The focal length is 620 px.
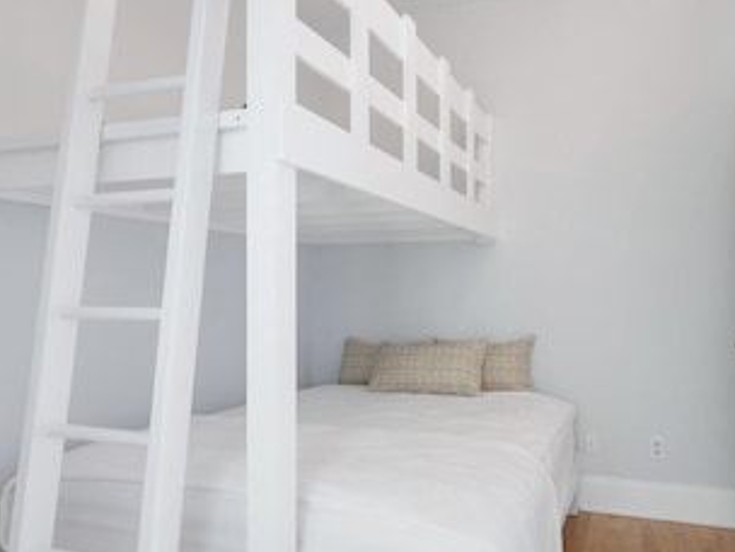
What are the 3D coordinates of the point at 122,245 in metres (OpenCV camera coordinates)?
(-0.91, -0.10, 2.45)

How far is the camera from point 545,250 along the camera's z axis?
10.7ft

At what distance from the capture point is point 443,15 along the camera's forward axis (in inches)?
141

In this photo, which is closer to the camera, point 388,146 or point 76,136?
point 76,136

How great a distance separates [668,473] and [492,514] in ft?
6.49

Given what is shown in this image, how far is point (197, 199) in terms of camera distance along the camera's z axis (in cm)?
135

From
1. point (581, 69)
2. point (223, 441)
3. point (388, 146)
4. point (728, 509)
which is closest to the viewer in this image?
point (223, 441)

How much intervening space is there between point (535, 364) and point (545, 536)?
5.41 ft

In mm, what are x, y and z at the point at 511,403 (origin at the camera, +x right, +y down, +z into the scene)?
(662, 585, 2727)

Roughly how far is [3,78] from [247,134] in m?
1.19

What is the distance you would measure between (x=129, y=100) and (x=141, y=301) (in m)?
0.79

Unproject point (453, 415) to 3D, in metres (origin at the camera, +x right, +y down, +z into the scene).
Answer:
(0.36, 0.58, 2.47)

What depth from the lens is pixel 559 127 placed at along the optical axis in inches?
129

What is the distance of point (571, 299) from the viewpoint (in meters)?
3.17

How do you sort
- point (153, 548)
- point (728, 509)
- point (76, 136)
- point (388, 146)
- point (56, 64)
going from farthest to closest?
1. point (388, 146)
2. point (728, 509)
3. point (56, 64)
4. point (76, 136)
5. point (153, 548)

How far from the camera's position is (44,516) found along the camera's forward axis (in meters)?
1.35

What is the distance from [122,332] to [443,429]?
126 cm

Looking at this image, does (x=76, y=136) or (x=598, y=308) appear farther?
(x=598, y=308)

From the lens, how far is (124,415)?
2.39 metres

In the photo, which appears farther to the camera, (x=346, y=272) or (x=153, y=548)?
(x=346, y=272)

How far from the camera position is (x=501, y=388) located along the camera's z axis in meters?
3.07

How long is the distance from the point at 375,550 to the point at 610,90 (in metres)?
2.73

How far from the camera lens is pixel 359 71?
172 centimetres
